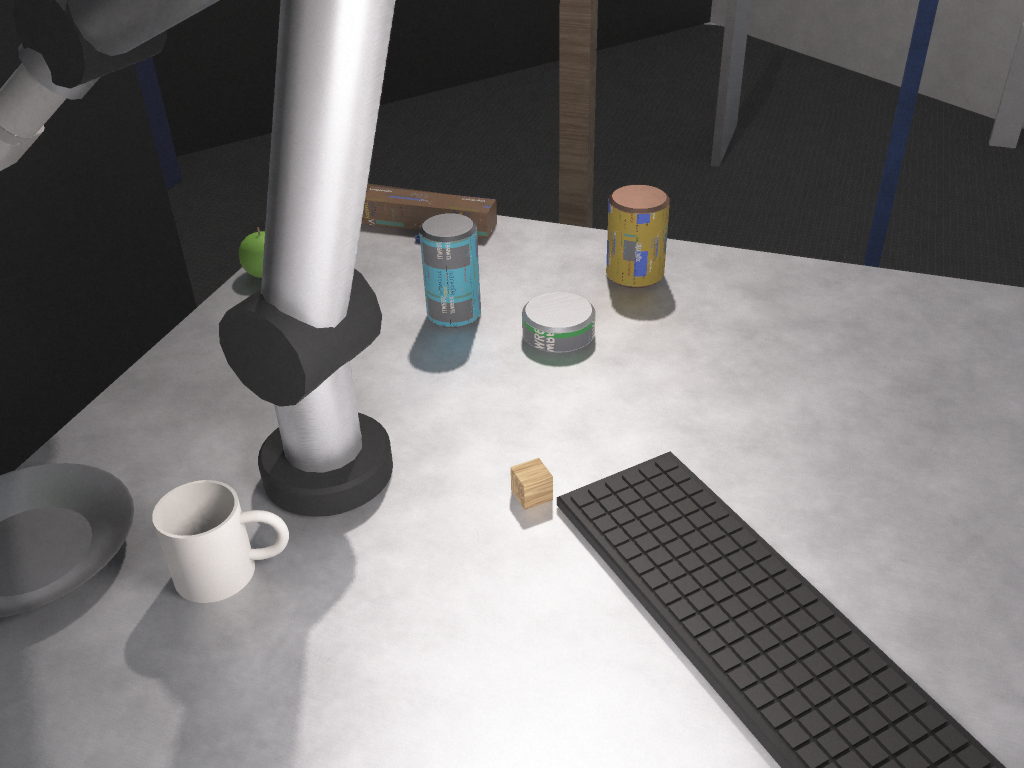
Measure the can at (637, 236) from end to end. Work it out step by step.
True size ≈ 12.5 cm
Edge pixels: (636, 287), (639, 185)
Size in pixels = √((639 - 636)² + (287 - 185)²) = 102 px
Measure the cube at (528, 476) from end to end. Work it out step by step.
True size ≈ 4.1 cm
Edge pixels: (524, 462), (538, 504)
Size in pixels = √((538 - 524)² + (504 - 462)²) = 44 px
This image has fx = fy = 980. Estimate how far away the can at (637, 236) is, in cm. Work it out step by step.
Depth = focal length × true size / size in pixels = 980 × 12.5 / 102 = 120.1 cm
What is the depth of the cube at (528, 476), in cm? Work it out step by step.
Depth = focal length × true size / size in pixels = 980 × 4.1 / 44 = 91.3 cm
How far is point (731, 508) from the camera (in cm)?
91.5
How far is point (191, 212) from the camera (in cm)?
355.6
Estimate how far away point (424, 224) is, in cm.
112.6
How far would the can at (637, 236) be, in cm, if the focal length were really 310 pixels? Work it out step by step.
Depth = focal length × true size / size in pixels = 310 × 12.5 / 102 = 38.0 cm
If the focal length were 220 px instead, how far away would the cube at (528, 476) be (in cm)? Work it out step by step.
Depth = focal length × true size / size in pixels = 220 × 4.1 / 44 = 20.5 cm
